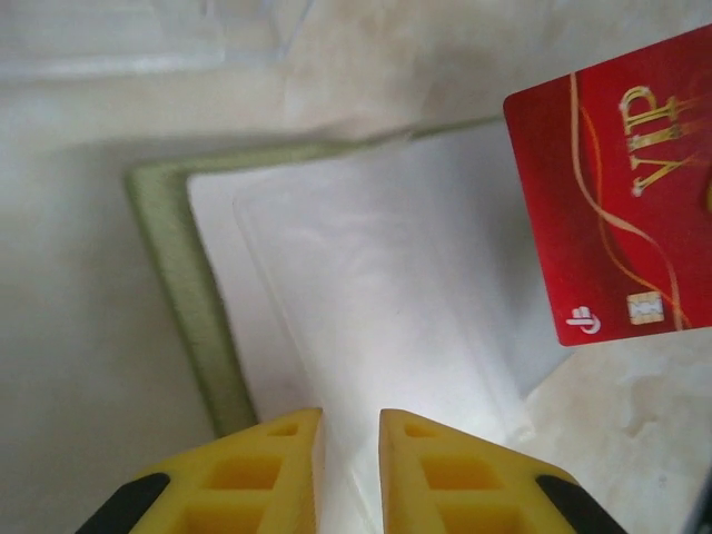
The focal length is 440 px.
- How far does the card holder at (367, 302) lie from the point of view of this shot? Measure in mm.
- 128mm
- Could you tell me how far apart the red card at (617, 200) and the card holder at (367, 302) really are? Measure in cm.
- 7.7cm
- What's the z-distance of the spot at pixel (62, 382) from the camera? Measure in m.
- 0.093m
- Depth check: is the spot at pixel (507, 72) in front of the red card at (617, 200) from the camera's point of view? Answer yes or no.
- No
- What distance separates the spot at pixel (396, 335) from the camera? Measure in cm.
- 13.3cm
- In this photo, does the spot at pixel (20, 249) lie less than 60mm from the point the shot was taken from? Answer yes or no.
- No
